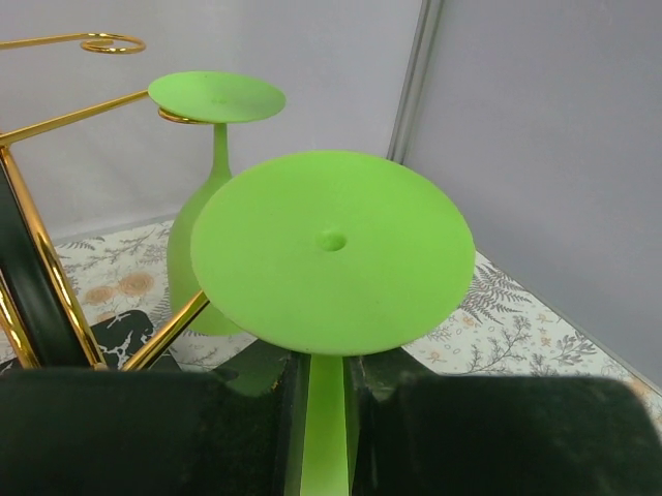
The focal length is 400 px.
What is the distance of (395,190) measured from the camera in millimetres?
125

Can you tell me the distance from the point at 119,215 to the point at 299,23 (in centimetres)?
37.4

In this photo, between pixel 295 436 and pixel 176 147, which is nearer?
pixel 295 436

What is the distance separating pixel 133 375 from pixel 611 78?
1.994ft

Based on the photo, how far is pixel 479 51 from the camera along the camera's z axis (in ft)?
1.996

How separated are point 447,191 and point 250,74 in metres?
0.393

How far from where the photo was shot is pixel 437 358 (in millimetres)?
457

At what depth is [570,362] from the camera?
475mm

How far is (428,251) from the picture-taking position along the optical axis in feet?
0.351

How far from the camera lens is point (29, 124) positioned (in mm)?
455

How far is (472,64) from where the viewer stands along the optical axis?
62.5 cm

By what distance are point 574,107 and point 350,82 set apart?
0.333m

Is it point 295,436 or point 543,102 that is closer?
point 295,436

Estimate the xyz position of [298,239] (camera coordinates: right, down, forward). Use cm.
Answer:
(-0.9, -0.4, 10.8)

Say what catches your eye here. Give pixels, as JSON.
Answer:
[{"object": "green wine glass", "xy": [331, 248]}]

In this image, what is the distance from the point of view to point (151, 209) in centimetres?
60.0

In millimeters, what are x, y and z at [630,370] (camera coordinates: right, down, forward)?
(360, 142, 481)

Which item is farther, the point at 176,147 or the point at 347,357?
the point at 176,147
